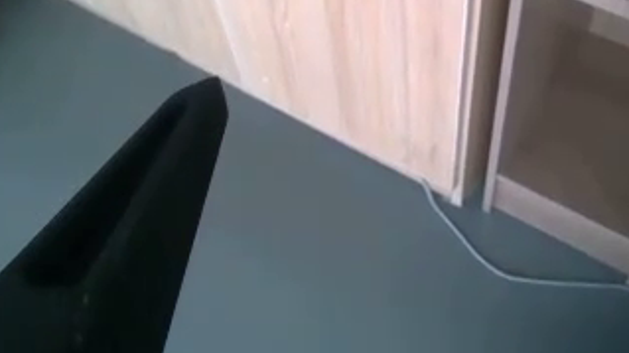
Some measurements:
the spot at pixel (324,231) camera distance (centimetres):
115
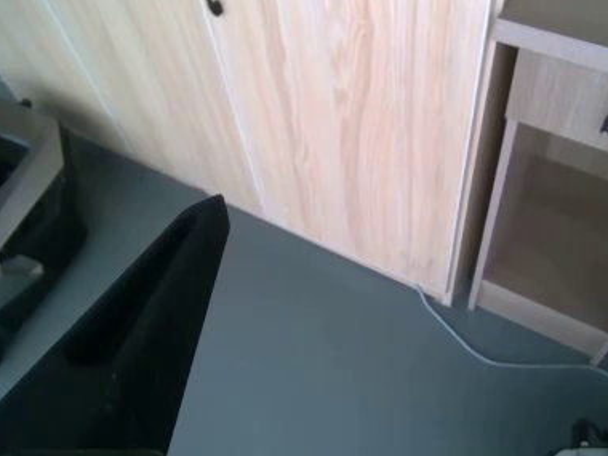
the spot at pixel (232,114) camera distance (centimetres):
98
